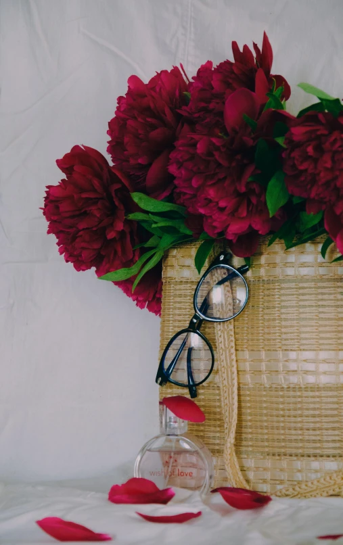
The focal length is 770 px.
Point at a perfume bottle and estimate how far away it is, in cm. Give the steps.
Position in the image: (175, 457)
Opposite edges: (157, 435), (206, 492)
Size in the image = sqrt((206 - 157)^2 + (492 - 435)^2) = 75 px
Physical size ≈ 7.2 cm
Depth = focal length * physical size / size in the image = 770 * 7.2 / 75 = 73.9 cm
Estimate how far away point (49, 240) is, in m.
0.961
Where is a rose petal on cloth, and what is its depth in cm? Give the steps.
Position in the image: (69, 531)
Opposite edges: (36, 523), (111, 539)
Size in the image = sqrt((111 - 36)^2 + (539 - 523)^2) = 77 px
Physical size ≈ 6.2 cm
Depth = focal length * physical size / size in the image = 770 * 6.2 / 77 = 62.0 cm
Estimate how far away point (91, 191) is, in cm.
75.9
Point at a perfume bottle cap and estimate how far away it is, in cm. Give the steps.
Position in the image: (171, 422)
Opposite edges: (159, 401), (182, 433)
Size in the image = sqrt((182 - 159)^2 + (433 - 401)^2) = 39 px
Physical size ≈ 3.8 cm
Depth = focal length * physical size / size in the image = 770 * 3.8 / 39 = 75.0 cm
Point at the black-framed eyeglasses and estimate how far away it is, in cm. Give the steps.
Position in the image: (208, 307)
Opposite edges: (174, 383), (231, 253)
Size in the image = sqrt((231 - 174)^2 + (383 - 253)^2) = 142 px
Physical size ≈ 14.1 cm
Depth = focal length * physical size / size in the image = 770 * 14.1 / 142 = 76.5 cm
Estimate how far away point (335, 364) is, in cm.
72.8
